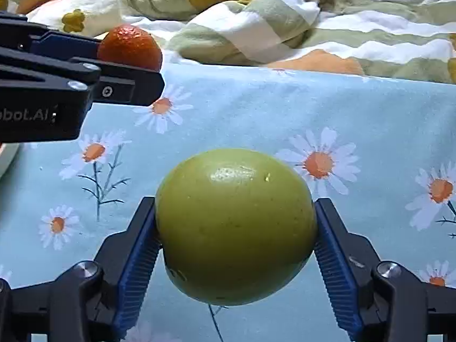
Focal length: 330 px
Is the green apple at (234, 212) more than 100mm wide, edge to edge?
No
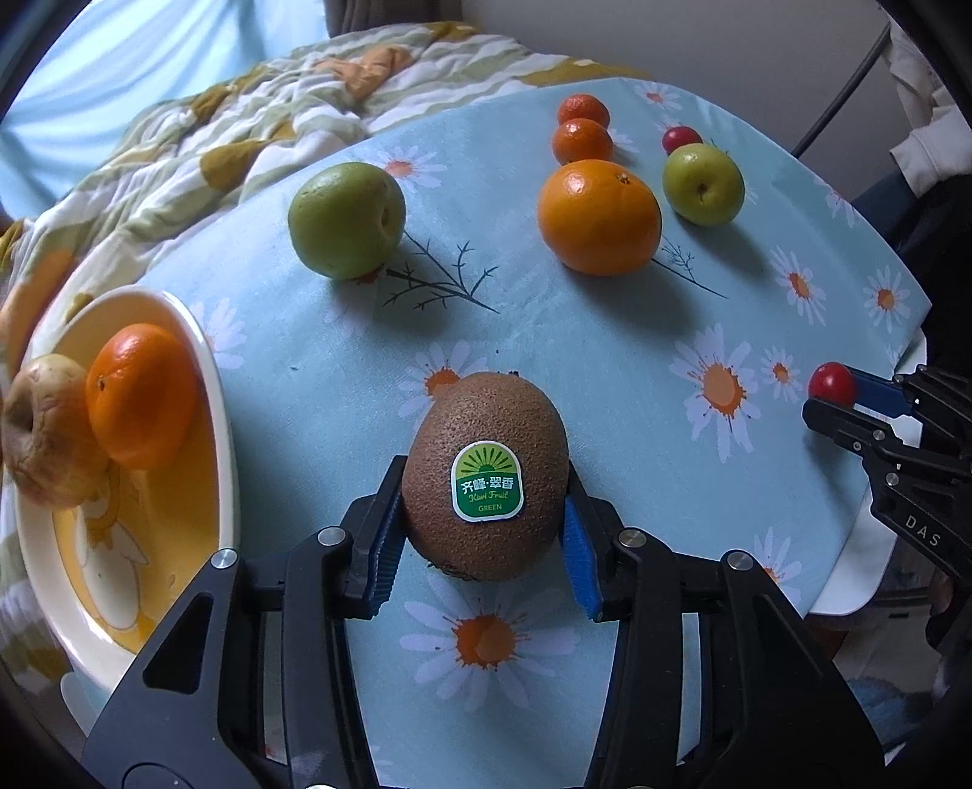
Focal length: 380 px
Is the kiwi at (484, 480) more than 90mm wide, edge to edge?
No
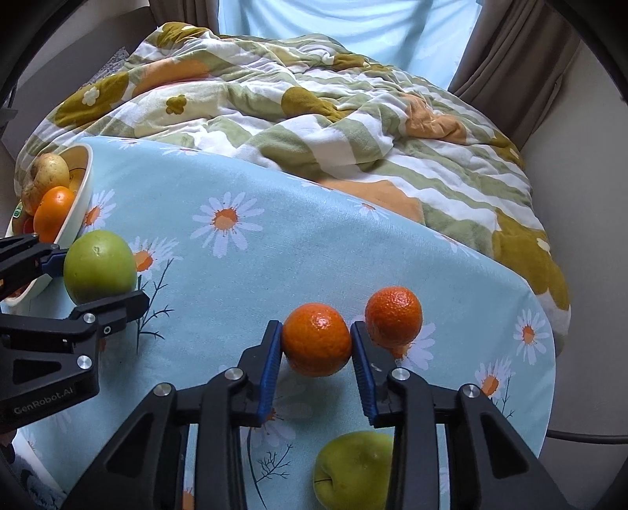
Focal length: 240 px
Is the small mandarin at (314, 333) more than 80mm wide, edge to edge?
No
